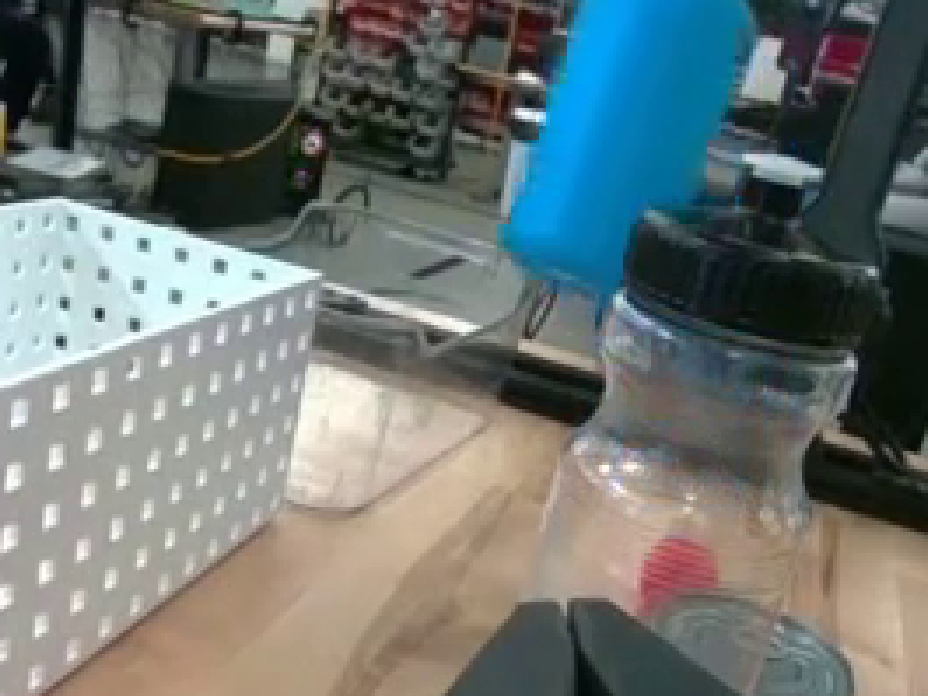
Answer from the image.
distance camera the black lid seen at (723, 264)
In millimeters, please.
The depth is 278 millimeters.
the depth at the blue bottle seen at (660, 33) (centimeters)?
Roughly 30.9 centimeters.
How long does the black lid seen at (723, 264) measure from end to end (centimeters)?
I'd put the black lid seen at (723, 264) at 6.7 centimeters.
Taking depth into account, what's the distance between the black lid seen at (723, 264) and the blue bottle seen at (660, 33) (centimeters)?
roughly 7.5 centimeters
